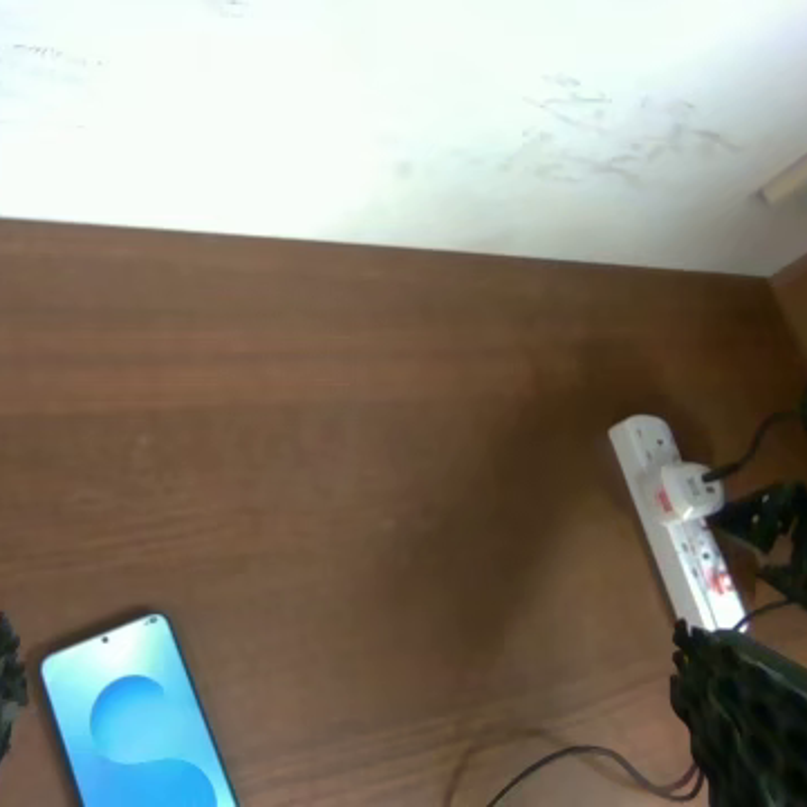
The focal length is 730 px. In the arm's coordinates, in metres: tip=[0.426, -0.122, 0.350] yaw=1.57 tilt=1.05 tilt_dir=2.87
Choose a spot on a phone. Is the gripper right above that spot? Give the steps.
Phone: at (144, 761)
Spot straight below the gripper: (62, 782)
Error right in the image ≈ 0.040 m
Error up in the image ≈ 0.011 m
Image right, in the arm's axes = (cos(yaw), sin(yaw)) = (cos(1.57), sin(1.57)) = (0.001, 1.000)
Image up, in the arm's axes = (-sin(yaw), cos(yaw)) = (-1.000, 0.001)
Move = error right × image right + error up × image up = 0.040 × (0.001, 1.000) + 0.011 × (-1.000, 0.001) = (-0.011, 0.040) m
Goal = tip + move = (0.426, -0.122) + (-0.011, 0.040) = (0.415, -0.082) m
Distance to move = √((-0.011)² + 0.040²) = 0.041 m
Lined up (within 0.02 m)? 0.041 ≥ 0.02, so no
